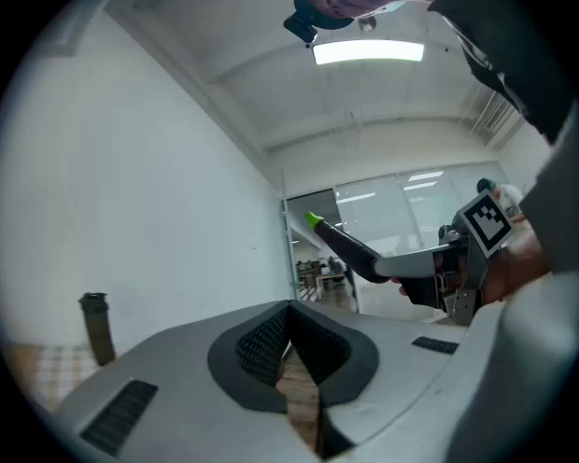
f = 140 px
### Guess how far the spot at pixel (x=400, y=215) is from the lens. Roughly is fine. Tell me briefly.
About 2.1 m from the camera.

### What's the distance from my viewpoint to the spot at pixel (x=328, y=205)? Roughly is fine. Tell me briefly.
About 2.8 m from the camera.

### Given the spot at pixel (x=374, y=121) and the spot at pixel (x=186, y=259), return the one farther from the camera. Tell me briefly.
The spot at pixel (x=374, y=121) is farther.

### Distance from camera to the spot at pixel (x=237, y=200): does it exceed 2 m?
No.

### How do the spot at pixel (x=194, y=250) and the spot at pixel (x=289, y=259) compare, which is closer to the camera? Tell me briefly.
It's the spot at pixel (x=194, y=250).

